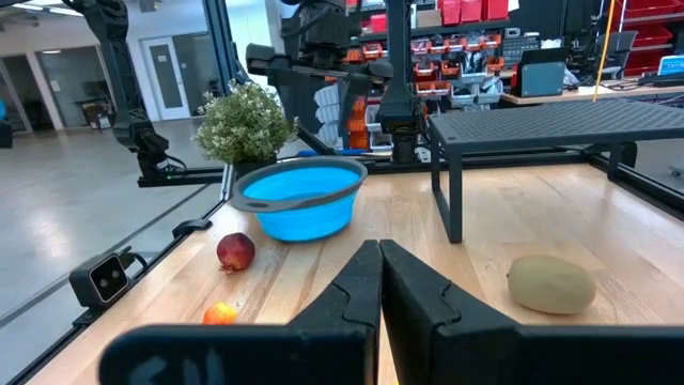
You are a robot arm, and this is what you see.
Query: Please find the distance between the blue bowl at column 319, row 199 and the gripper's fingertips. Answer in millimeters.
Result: Something like 330 mm.
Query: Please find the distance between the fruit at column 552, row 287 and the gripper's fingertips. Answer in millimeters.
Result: Something like 275 mm.
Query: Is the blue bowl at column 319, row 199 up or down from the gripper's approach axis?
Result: Go down.
